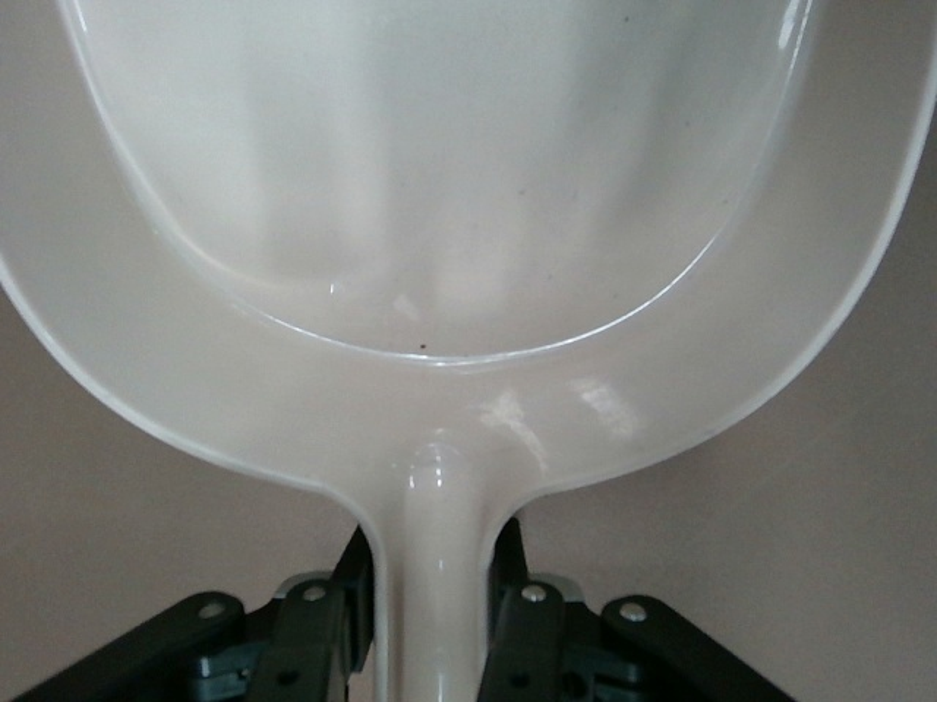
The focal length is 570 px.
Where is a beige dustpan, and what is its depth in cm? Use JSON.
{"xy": [439, 220], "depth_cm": 17.8}
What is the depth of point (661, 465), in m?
0.199
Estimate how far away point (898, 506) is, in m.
0.201
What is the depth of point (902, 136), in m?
0.133
